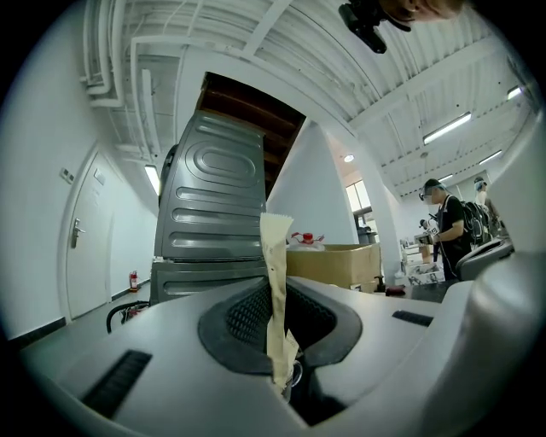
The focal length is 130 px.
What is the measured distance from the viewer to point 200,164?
1.724ft

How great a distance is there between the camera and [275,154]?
6.000ft

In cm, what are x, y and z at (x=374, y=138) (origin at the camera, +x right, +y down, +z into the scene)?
(194.2, -151.5, 190.3)

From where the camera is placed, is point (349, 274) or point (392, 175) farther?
point (392, 175)

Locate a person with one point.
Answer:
(444,225)

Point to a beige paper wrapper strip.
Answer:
[275,281]

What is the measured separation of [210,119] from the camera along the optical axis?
24.12 inches

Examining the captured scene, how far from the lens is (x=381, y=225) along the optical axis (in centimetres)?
146.8

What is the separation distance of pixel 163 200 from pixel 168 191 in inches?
1.61

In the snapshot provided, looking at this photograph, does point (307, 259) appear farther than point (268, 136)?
No

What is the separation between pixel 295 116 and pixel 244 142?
1.343m

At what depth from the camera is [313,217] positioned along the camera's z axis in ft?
4.684

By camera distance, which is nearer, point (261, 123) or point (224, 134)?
point (224, 134)

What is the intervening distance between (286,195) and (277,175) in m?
0.332

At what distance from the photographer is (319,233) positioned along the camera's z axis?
1333mm

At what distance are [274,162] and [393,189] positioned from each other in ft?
14.932

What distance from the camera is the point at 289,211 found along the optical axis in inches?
70.89

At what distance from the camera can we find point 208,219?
1.611 ft

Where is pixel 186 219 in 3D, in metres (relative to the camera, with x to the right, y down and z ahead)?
(-0.341, 0.012, 0.444)
